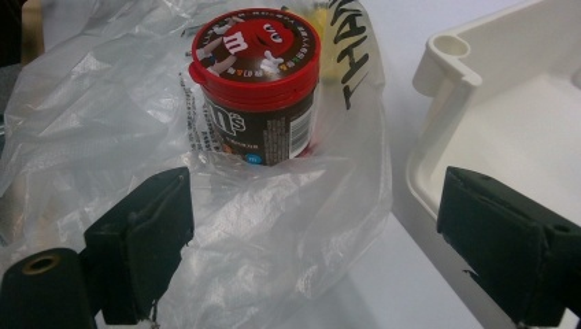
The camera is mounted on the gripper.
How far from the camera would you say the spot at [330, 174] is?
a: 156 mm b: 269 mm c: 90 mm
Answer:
a
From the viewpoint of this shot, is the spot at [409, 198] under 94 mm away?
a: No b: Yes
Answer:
a
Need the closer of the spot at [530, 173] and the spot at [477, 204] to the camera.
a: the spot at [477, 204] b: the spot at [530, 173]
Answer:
a
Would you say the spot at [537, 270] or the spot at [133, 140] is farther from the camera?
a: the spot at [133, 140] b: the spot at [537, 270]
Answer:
a
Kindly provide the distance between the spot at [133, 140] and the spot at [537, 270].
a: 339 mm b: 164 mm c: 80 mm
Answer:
b
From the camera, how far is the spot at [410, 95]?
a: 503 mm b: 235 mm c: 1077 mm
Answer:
b
